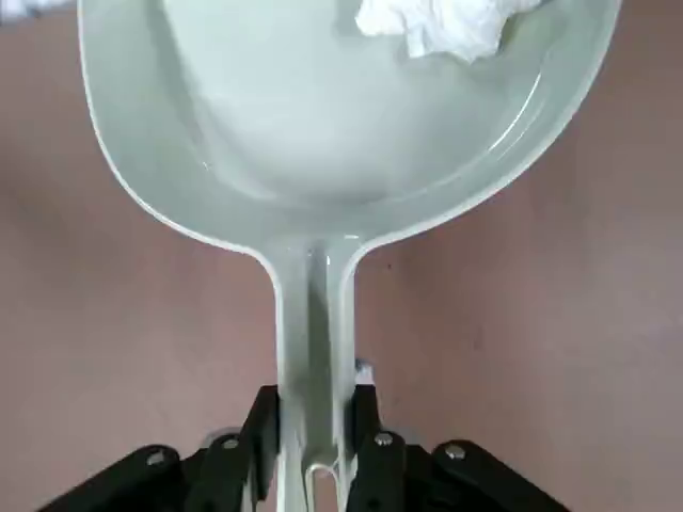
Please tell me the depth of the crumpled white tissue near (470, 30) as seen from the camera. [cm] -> 19
